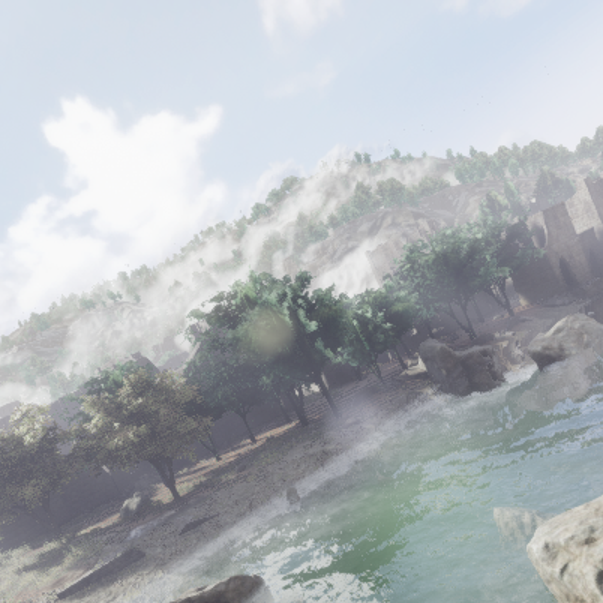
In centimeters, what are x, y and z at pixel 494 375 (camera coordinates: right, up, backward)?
(1541, -615, -3769)

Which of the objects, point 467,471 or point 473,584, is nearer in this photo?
point 473,584

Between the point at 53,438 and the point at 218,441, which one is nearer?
the point at 53,438

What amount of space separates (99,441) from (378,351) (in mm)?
23598

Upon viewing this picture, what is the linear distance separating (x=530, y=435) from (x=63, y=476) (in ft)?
89.6

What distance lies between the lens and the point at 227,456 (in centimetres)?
3756

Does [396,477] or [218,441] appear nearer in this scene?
[396,477]

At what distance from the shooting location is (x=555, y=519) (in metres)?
9.43

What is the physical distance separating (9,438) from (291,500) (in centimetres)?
1836

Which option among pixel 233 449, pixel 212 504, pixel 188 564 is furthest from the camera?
pixel 233 449

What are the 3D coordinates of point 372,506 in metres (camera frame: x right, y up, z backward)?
(3.32, -9.63, -21.18)

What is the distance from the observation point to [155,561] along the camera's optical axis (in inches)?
835

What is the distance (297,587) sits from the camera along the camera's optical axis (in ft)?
52.3

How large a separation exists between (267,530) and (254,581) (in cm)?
671

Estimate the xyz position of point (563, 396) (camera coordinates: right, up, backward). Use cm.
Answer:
(1557, -581, -2780)

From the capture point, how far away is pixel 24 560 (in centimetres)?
2714

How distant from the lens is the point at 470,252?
47547 mm

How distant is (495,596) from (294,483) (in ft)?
49.2

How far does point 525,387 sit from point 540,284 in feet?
112

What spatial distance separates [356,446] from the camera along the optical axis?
29167 mm

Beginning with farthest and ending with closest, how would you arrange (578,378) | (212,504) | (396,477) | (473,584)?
(578,378) > (212,504) > (396,477) > (473,584)

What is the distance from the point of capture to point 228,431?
46.8m

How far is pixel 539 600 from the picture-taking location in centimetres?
1153
